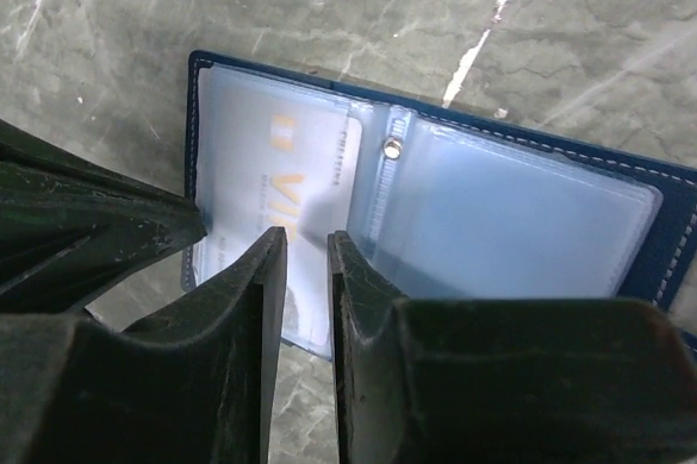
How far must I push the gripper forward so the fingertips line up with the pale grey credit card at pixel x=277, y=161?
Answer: 25 millimetres
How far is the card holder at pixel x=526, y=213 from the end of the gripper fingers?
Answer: 63 millimetres
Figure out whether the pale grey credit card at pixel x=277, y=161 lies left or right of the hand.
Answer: Left
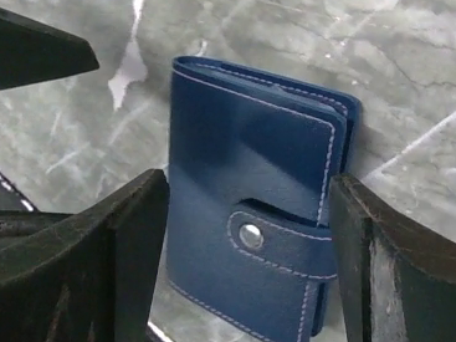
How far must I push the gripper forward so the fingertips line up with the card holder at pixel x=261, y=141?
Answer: 19 millimetres
